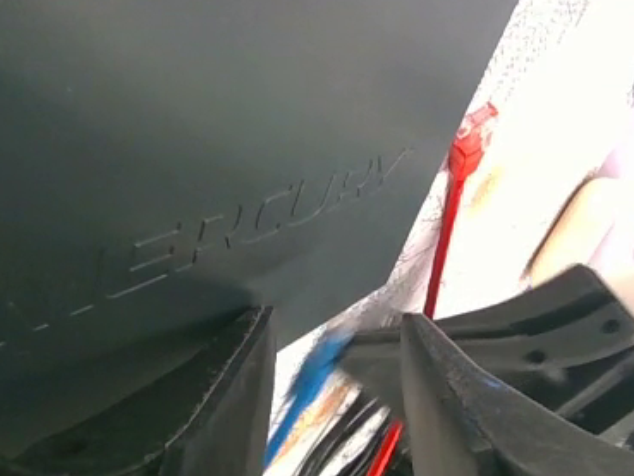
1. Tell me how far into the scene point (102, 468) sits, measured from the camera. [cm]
around 6.5 centimeters
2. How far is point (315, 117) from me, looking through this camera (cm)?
around 12.4 centimeters
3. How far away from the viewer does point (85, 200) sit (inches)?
around 3.5 inches
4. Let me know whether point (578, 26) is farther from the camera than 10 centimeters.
yes
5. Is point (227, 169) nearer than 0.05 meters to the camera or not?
no
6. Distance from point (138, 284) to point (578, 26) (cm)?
around 28.3 centimeters
